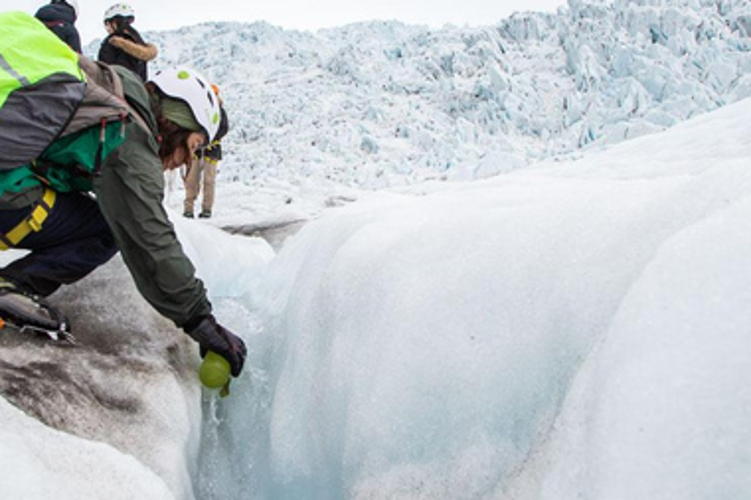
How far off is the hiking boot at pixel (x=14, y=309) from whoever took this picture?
2.16 m, roughly.
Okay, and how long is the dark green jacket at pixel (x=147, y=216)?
I'd guess 0.72 m.
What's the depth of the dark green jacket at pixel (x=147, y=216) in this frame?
Its depth is about 2.17 m.
